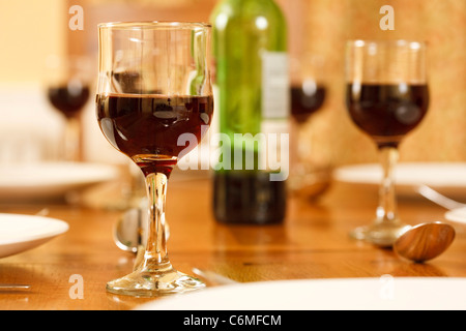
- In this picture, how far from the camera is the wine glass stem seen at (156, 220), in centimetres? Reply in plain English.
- The wine glass stem seen at (156, 220) has a depth from the camera of 74.6 centimetres.
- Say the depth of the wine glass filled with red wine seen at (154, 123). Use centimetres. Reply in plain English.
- Looking through the camera, the wine glass filled with red wine seen at (154, 123) is about 73.8 centimetres away.
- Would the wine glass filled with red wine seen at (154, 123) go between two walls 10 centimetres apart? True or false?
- True.
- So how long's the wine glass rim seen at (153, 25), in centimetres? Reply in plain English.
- Judging from the image, the wine glass rim seen at (153, 25) is about 6.7 centimetres long.
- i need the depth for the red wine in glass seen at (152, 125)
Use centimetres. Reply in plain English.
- The camera sees the red wine in glass seen at (152, 125) at a depth of 73.8 centimetres.
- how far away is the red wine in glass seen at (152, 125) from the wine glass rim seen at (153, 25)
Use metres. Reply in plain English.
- The direct distance between the wine glass rim seen at (153, 25) and the red wine in glass seen at (152, 125) works out to 0.060 metres.
